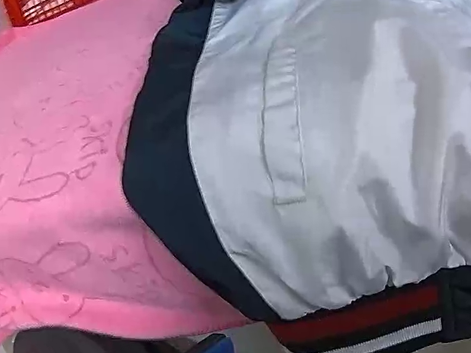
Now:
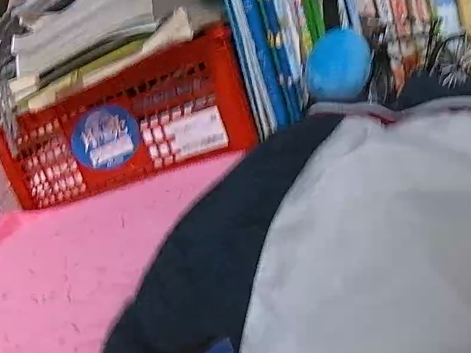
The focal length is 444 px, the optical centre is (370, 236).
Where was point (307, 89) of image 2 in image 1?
out of view
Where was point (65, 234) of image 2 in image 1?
[69, 22]
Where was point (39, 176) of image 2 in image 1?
[33, 0]
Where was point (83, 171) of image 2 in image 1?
out of view
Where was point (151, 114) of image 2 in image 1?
out of view
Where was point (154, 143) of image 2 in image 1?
out of view
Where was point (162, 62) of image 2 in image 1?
out of view
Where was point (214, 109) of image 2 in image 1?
out of view
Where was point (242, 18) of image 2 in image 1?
out of view
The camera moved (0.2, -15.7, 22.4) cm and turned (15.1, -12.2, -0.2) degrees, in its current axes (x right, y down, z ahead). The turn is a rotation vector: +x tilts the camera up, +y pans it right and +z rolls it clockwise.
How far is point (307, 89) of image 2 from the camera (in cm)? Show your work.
In image 1: out of view, so can't triangulate
Estimated depth: about 43.0 cm
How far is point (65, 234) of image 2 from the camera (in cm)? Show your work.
In image 1: (69, 22)
Lens distortion: too large to triangulate
Estimated depth: about 36.7 cm
